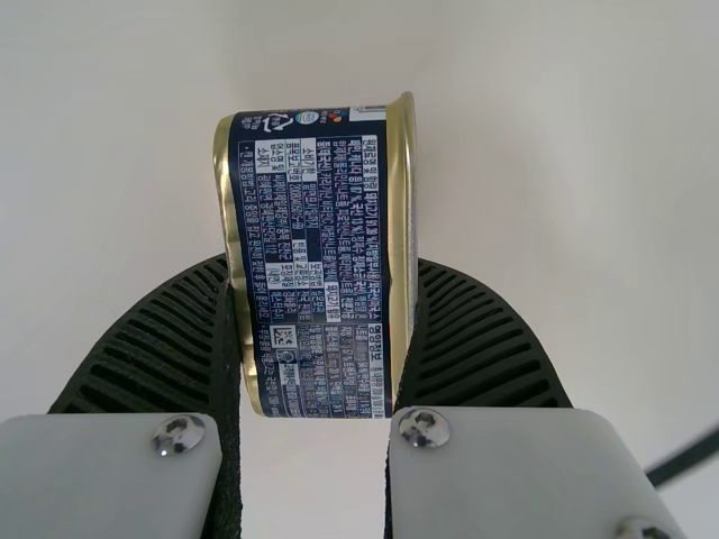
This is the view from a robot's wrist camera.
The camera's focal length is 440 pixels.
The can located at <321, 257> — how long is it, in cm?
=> ~7.8 cm
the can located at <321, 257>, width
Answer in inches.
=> ~1.8 in
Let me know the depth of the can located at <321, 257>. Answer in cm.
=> ~10.4 cm
